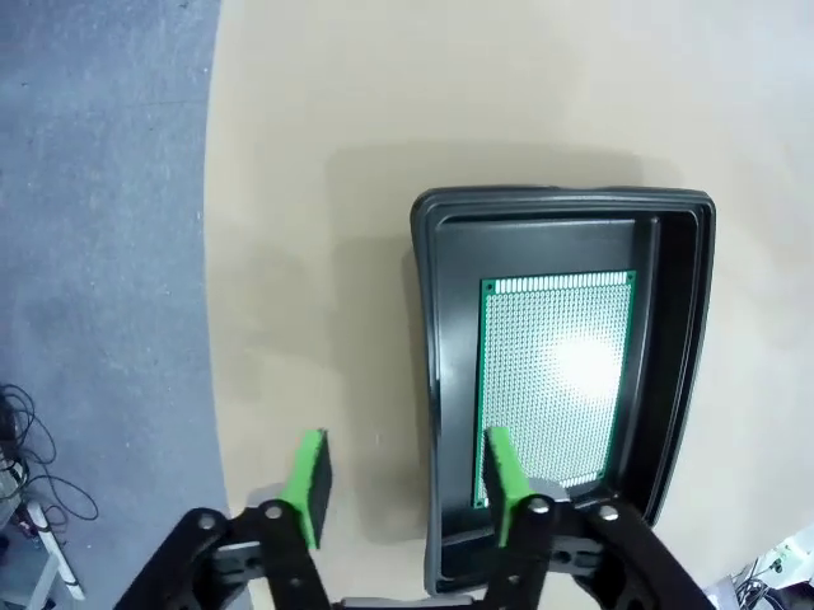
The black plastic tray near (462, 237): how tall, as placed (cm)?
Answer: Its top is 3.2 cm up.
